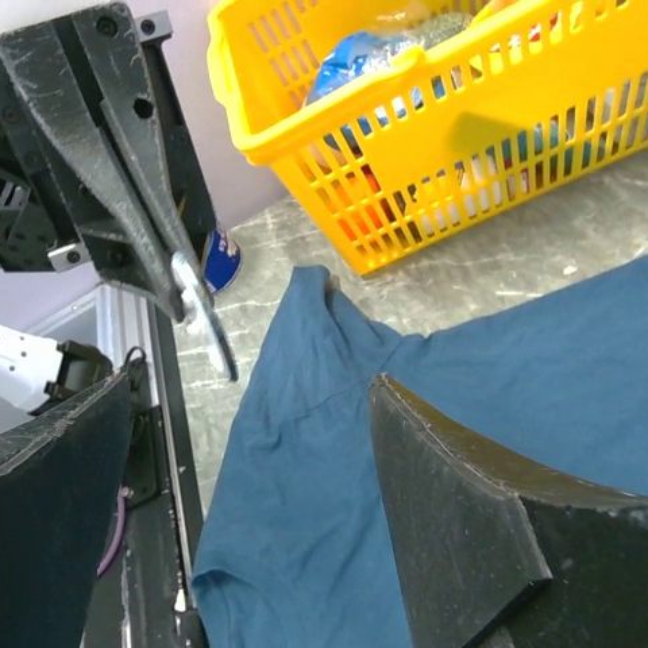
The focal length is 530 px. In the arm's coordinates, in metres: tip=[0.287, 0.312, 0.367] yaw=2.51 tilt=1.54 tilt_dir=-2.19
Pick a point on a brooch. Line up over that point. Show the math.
Brooch: pixel (203, 319)
Where the gripper would land: (465, 604)
Error right in the image ≈ -0.016 m
Error up in the image ≈ 0.027 m
Image right, in the arm's axes = (cos(yaw), sin(yaw)) = (cos(2.51), sin(2.51)) = (-0.807, 0.590)
Image up, in the arm's axes = (-sin(yaw), cos(yaw)) = (-0.590, -0.807)
Move = error right × image right + error up × image up = -0.016 × (-0.807, 0.590) + 0.027 × (-0.590, -0.807) = (-0.003, -0.031) m
New position = tip + move = (0.287, 0.312) + (-0.003, -0.031) = (0.284, 0.281) m
Distance to move = √((-0.003)² + (-0.031)²) = 0.031 m
Already lined up (within 0.02 m)? 0.031 ≥ 0.02, so no
